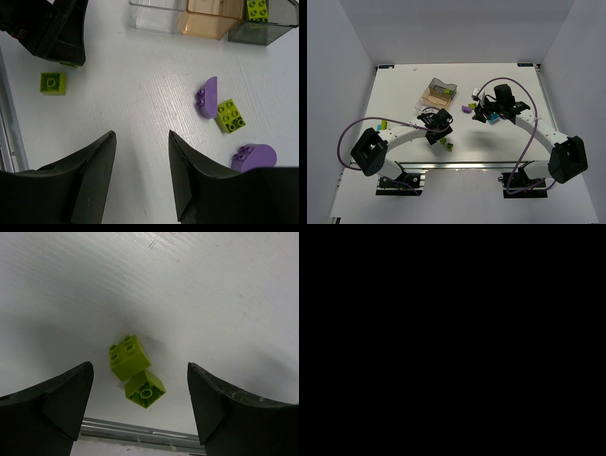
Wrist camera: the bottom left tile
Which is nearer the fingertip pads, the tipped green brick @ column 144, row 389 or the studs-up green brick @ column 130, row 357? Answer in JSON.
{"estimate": "studs-up green brick"}
